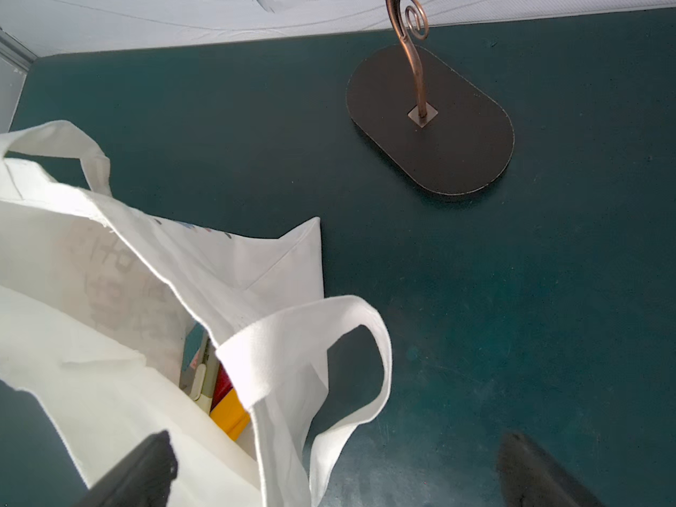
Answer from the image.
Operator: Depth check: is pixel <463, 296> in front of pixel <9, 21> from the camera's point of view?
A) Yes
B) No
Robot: A) Yes
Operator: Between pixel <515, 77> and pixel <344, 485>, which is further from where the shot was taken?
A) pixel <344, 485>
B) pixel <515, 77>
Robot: B) pixel <515, 77>
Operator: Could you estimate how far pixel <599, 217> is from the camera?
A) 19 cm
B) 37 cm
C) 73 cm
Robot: B) 37 cm
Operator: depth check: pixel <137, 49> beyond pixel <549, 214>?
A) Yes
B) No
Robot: A) Yes
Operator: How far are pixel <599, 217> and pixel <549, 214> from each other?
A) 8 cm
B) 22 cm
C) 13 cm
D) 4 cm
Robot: D) 4 cm
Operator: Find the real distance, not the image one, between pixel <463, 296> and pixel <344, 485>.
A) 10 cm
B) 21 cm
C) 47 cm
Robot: B) 21 cm
